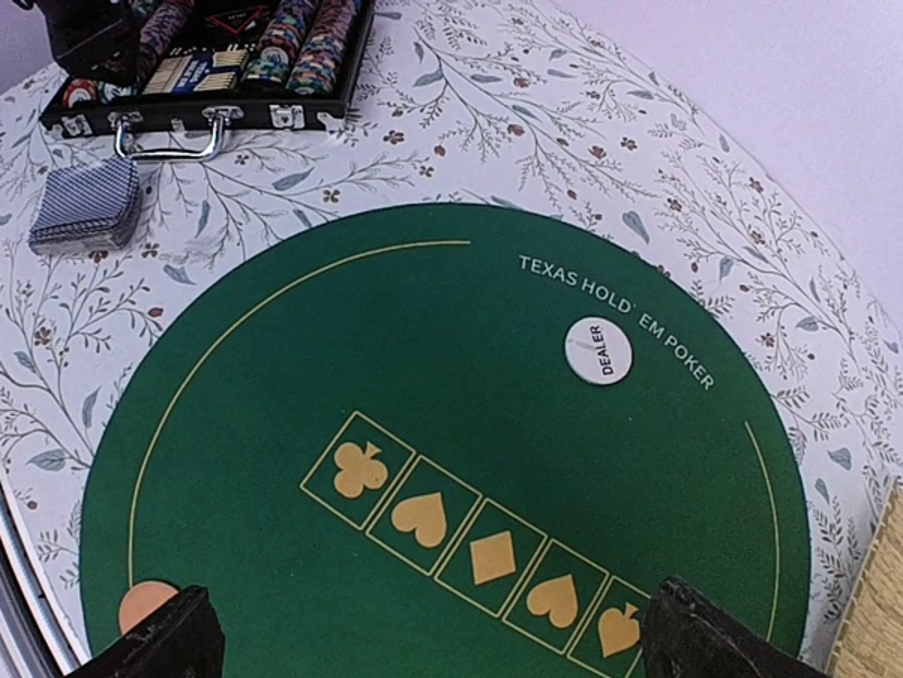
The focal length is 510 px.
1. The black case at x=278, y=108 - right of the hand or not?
No.
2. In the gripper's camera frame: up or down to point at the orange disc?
Down.
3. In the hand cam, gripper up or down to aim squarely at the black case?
Up.
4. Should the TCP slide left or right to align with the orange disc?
Left.
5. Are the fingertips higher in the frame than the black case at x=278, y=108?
No.
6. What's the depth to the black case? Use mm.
354 mm.
